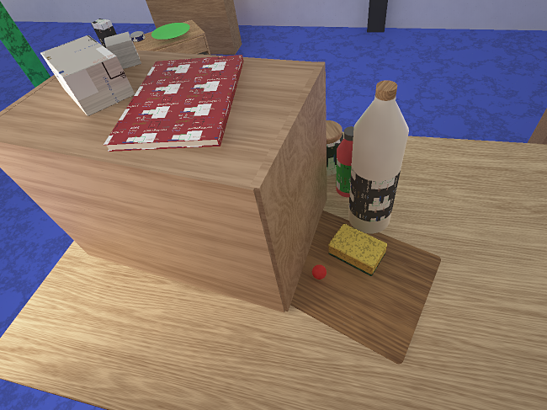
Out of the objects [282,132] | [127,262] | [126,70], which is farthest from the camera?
[127,262]

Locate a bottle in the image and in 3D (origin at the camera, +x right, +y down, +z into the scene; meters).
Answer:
[377,161], at (0.170, -0.072, 0.542)

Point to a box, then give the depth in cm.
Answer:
[89, 74], 47.7 cm

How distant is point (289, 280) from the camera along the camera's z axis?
578 millimetres

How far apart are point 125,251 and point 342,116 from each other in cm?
182.9

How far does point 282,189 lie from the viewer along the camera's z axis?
44.2cm

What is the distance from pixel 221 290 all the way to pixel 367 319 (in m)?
0.268

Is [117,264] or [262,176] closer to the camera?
[262,176]

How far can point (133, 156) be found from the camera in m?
0.430

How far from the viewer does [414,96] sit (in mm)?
2235

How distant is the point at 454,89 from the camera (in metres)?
2.230

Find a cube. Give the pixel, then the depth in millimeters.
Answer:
(123, 50), 577 millimeters

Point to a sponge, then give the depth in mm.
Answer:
[357,249], 632 mm

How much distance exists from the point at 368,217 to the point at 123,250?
1.566 feet

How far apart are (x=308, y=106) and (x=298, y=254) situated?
10.22 inches

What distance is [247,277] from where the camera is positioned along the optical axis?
0.546 metres

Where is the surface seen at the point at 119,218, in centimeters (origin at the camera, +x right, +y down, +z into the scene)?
(-24.6, 2.1, 54.7)

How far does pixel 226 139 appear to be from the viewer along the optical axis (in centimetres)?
42.9

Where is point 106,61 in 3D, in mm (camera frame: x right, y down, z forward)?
(-235, -203, 481)

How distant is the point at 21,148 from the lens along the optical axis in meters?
0.482

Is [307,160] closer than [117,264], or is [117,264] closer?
[307,160]
